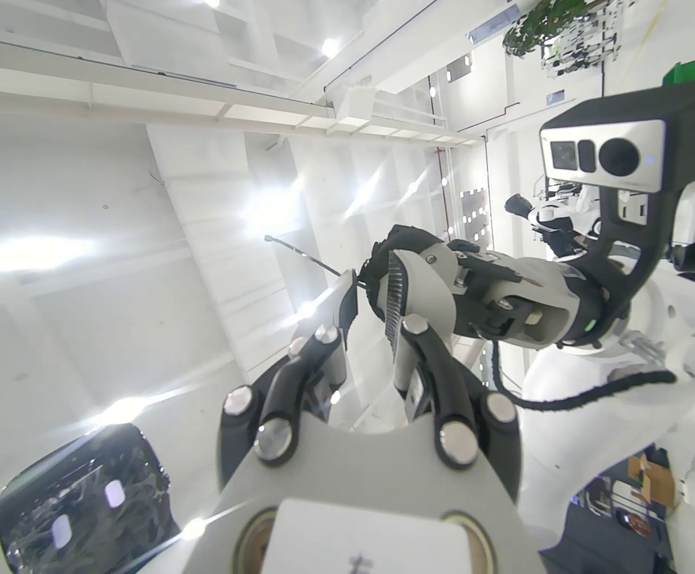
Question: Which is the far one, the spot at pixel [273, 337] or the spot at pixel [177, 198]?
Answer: That would be the spot at pixel [273, 337].

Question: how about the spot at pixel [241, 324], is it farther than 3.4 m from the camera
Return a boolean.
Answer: True

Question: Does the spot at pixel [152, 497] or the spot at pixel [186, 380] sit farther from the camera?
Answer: The spot at pixel [186, 380] is the farther one.

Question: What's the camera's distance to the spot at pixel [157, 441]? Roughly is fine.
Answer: 3.8 m.

